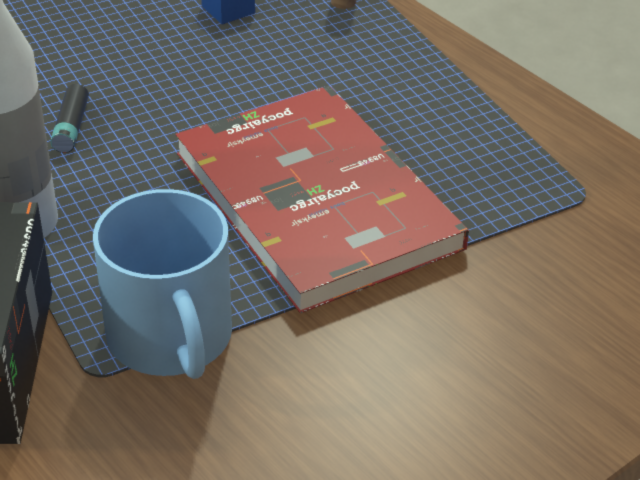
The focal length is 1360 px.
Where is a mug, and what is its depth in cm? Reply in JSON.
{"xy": [168, 301], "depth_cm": 81.8}
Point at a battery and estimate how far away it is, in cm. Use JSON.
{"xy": [69, 118], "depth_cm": 103.2}
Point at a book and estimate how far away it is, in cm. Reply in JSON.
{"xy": [319, 197], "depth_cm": 96.5}
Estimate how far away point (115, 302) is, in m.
0.832
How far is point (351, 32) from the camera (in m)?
1.158
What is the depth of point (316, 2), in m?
1.193
